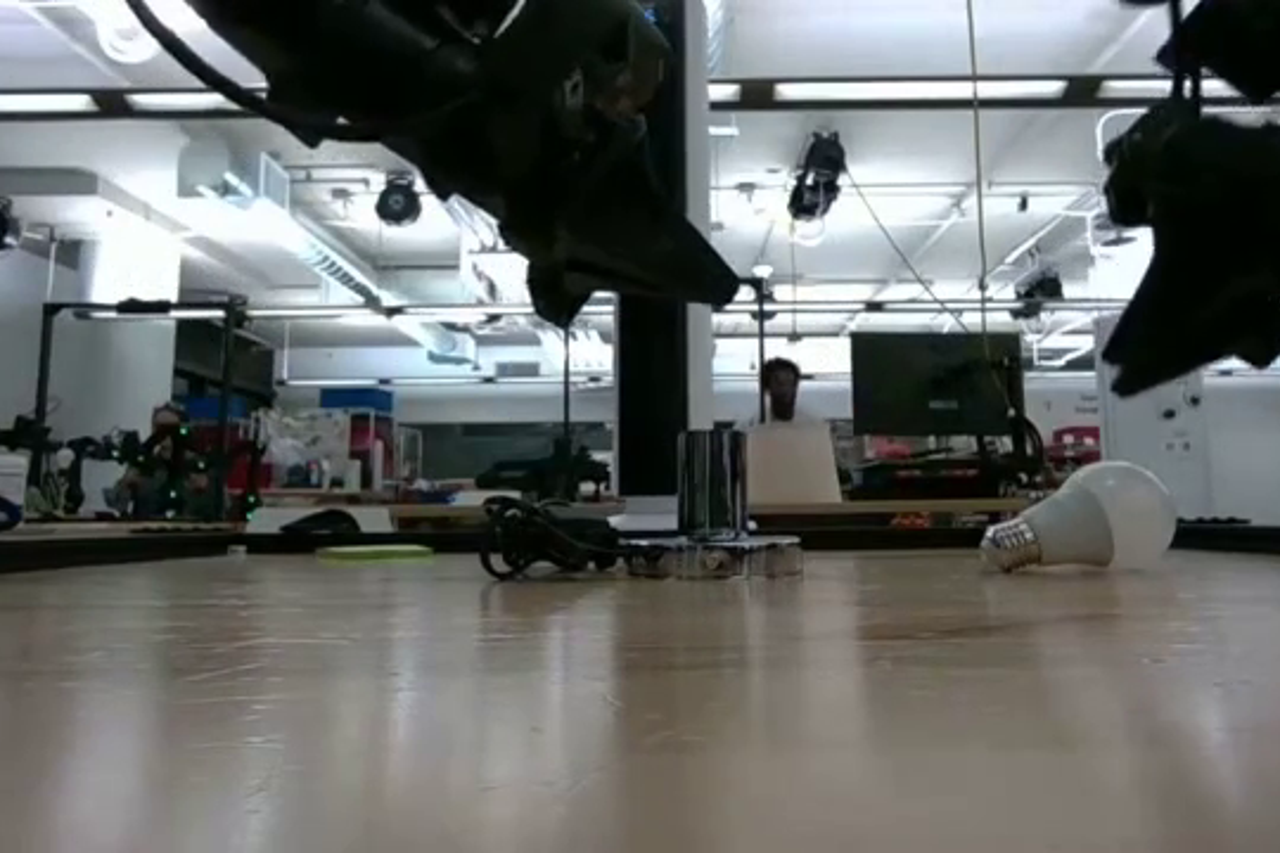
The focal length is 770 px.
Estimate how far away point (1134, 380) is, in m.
0.435
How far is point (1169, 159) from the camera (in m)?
0.353
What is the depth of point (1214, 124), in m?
0.346
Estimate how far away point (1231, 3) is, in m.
0.389
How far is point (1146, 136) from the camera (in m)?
0.414
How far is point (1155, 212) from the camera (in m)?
0.384
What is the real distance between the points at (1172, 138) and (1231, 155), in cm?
2.6
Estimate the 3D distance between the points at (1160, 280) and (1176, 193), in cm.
6.6
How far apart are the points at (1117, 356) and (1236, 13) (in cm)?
18.1
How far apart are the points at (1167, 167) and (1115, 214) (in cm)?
10.1
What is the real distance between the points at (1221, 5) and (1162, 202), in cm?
9.7
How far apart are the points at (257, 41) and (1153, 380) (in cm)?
48.2
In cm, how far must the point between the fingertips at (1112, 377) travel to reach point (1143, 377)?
2.6
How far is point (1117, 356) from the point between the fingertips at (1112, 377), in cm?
2.6
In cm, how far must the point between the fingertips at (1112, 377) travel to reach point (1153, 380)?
2.8
